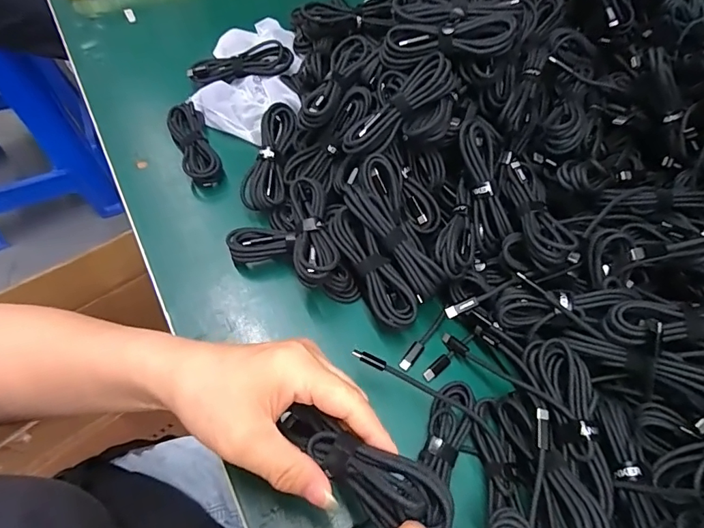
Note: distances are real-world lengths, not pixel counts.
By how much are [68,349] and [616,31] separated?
569mm

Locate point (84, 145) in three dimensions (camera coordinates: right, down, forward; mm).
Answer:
(-686, -304, 1168)

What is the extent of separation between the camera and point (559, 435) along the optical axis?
29.6 cm

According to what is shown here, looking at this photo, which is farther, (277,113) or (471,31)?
(277,113)

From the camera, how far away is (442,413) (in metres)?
0.335

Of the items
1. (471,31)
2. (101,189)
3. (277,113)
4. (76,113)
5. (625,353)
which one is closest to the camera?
(625,353)

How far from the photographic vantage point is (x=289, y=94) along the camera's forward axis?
48.4cm

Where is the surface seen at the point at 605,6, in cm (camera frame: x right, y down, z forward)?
(27.4, -27.8, 47.0)

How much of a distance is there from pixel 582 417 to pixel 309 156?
12.39 inches

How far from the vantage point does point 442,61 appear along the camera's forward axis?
37.2 centimetres

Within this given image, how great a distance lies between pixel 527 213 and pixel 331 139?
0.188 metres

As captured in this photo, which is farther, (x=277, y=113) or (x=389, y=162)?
(x=277, y=113)

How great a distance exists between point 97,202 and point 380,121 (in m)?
1.186

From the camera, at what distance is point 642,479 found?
27.3cm

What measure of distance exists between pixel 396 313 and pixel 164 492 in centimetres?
27.6

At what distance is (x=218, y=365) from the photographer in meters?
0.237

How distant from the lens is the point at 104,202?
130.2 centimetres

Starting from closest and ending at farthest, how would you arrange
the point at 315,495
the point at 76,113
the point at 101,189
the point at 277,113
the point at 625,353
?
the point at 315,495 < the point at 625,353 < the point at 277,113 < the point at 76,113 < the point at 101,189

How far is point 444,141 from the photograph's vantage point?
0.390 meters

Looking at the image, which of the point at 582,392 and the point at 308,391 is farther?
the point at 582,392

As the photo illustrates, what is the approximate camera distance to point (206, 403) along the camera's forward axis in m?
0.227

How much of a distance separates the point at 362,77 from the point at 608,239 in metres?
0.260

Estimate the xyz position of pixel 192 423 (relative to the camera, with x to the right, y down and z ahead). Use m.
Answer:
(-0.079, 0.080, 0.225)
